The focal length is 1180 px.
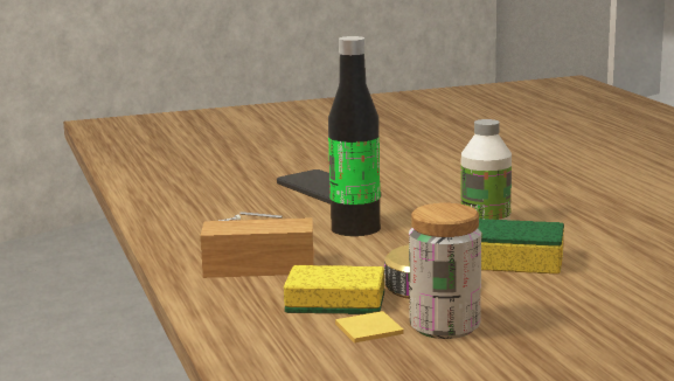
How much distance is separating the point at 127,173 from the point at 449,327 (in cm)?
74.2

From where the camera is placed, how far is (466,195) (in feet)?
4.598

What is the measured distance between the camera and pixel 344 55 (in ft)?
4.452

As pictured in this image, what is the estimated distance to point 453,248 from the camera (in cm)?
106.9

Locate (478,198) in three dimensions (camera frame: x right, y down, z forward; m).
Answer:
(0.168, 0.009, 1.391)

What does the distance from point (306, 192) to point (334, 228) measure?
0.164 meters

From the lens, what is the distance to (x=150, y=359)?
2.884 meters

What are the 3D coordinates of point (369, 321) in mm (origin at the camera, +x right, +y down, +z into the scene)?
(32, 127, 1134)

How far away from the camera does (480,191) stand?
4.551ft

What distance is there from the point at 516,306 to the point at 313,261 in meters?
0.245

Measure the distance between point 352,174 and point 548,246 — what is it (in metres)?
0.256

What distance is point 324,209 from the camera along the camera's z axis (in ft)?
4.936

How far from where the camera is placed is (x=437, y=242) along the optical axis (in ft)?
3.511

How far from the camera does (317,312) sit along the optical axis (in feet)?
3.837

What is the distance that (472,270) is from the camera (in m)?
1.085

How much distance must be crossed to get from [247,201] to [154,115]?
56.8 centimetres

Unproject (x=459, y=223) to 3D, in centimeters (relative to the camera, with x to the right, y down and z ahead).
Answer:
(11.2, 3.0, 106.7)
